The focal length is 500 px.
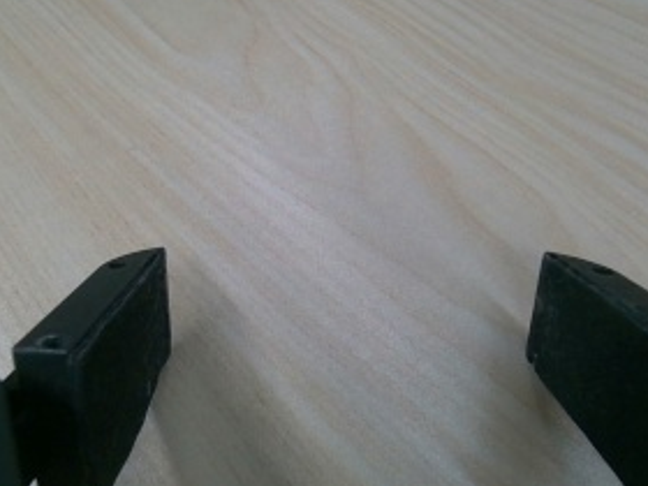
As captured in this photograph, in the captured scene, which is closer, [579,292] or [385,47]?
[579,292]

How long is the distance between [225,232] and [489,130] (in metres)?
0.08

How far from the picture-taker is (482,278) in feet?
0.38

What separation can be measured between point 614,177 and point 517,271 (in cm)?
4.1

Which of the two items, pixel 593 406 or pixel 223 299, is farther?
pixel 223 299

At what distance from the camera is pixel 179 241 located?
0.12 m

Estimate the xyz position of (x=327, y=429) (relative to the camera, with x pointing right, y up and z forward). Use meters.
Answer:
(0.001, -0.036, 0.097)

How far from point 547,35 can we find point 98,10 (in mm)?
141

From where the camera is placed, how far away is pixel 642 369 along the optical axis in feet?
0.22

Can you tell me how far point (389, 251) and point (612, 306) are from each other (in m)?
0.05

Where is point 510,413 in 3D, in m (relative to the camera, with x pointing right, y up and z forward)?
(0.037, -0.034, 0.101)

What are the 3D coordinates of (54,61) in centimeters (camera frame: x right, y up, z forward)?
(-7.9, 5.4, 14.4)

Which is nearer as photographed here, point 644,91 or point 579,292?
point 579,292

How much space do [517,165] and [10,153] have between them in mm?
131

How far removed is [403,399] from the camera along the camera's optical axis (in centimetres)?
10.1

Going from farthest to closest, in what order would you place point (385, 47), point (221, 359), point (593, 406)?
1. point (385, 47)
2. point (221, 359)
3. point (593, 406)

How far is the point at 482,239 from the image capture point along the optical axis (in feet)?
0.40

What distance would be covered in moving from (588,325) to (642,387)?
0.01 metres

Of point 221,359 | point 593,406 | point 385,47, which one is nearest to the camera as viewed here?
point 593,406

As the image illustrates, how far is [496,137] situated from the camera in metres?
0.14

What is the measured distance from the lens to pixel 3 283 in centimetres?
10.9

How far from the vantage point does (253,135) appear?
0.13 m

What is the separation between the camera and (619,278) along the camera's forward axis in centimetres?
8.1
